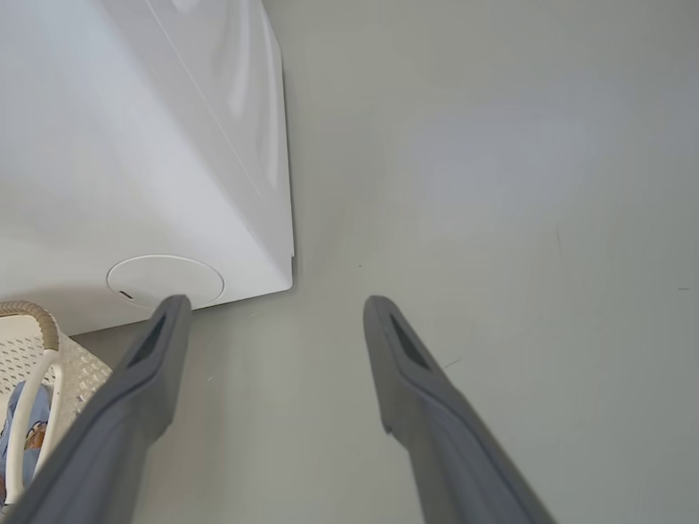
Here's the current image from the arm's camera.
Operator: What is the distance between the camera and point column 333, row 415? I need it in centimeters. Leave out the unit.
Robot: 38
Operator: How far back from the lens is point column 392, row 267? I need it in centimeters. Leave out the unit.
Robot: 44
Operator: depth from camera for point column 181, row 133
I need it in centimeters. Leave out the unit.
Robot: 24
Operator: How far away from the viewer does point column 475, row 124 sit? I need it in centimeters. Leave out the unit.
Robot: 49
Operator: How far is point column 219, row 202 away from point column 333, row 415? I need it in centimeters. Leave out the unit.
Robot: 21
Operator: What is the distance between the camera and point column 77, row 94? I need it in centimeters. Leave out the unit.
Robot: 21
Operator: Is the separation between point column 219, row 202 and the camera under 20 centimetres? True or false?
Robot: False
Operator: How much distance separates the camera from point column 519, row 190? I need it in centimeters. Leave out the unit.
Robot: 45
